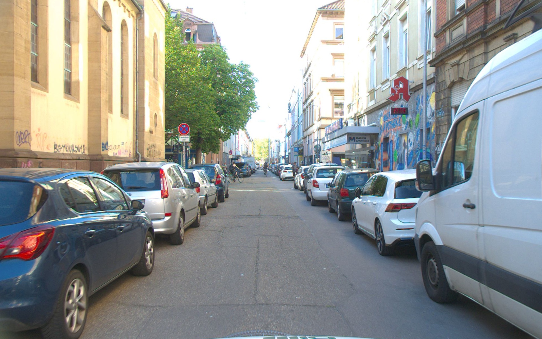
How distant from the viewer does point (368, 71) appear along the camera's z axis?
25561mm

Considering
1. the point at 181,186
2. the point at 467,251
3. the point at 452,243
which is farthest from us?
the point at 181,186

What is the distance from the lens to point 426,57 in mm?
15610

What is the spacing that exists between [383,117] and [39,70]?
15.3 metres

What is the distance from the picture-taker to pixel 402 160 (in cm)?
1976

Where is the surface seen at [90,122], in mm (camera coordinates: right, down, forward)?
(-6923, -1567, 17051)

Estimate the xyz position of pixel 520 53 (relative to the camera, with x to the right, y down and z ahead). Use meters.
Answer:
(1.99, -0.87, 3.70)

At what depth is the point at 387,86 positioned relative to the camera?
21756 millimetres

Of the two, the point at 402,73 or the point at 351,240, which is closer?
the point at 351,240

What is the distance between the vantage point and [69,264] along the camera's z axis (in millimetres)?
3797

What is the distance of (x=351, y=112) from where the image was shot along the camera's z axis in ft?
96.7

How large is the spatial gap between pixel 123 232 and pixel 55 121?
10724mm

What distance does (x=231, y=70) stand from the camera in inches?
1625

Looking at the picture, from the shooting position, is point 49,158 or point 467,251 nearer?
point 467,251

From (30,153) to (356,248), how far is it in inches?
335

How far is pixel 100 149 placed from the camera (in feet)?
56.1

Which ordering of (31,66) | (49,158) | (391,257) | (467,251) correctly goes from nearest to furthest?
(467,251) → (391,257) → (31,66) → (49,158)

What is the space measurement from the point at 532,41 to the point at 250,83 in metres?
39.5

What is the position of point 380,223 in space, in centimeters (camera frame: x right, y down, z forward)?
(196, 100, 850)

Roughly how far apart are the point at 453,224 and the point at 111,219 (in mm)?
3679

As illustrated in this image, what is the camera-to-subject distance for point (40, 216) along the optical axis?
366 cm

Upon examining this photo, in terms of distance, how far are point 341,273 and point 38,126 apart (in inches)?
417
